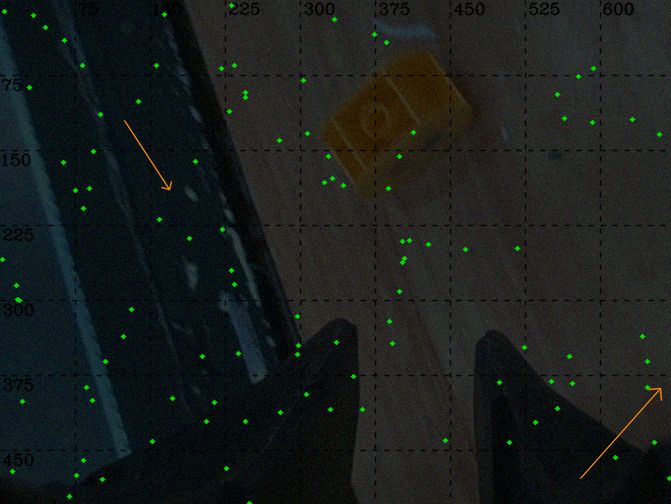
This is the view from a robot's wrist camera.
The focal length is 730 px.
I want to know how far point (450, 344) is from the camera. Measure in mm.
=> 329 millimeters
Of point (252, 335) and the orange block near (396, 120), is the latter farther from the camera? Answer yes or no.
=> No
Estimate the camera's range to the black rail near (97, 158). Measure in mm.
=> 440 millimeters
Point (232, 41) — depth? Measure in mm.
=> 390 millimeters
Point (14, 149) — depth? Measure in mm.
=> 478 millimeters
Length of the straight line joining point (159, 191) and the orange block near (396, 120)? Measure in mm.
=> 171 millimeters
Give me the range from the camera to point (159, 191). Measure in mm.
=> 420 millimeters
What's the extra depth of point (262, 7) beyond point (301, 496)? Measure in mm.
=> 286 millimeters
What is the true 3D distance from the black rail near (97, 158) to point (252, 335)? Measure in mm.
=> 144 millimeters
